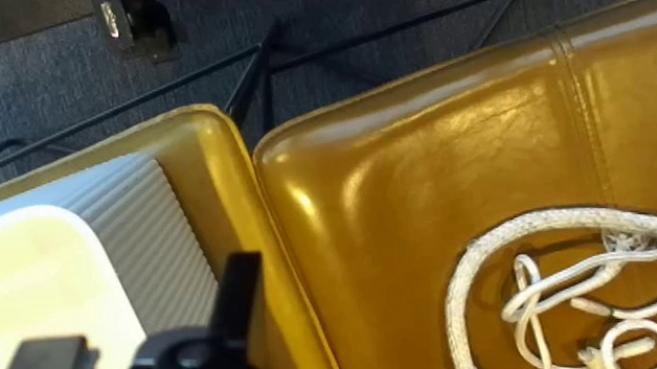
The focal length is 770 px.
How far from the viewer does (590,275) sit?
54.7 cm

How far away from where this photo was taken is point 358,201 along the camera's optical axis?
53.2 centimetres

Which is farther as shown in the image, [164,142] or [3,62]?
[3,62]

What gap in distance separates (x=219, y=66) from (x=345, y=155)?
2.555 ft

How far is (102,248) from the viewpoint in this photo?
34.1 centimetres

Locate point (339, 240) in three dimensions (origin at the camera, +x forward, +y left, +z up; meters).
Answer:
(0.537, -0.008, -0.040)

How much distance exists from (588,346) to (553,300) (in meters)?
0.048

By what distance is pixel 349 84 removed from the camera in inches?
50.22

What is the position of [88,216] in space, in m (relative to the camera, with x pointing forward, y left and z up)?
(0.345, 0.108, -0.015)

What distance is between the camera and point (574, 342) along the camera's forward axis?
557mm

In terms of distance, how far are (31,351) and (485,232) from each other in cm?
45.0

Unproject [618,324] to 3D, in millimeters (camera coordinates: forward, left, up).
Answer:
(550, -210, -101)

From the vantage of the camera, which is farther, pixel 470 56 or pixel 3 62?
pixel 3 62

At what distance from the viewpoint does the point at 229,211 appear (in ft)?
1.719

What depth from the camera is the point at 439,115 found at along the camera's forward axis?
0.525m

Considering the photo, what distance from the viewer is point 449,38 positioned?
1.260 meters

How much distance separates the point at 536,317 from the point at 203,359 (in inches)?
18.63

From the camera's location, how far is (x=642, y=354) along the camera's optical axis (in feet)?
1.835

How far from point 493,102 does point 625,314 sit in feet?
0.597

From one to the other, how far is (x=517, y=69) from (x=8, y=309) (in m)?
0.389
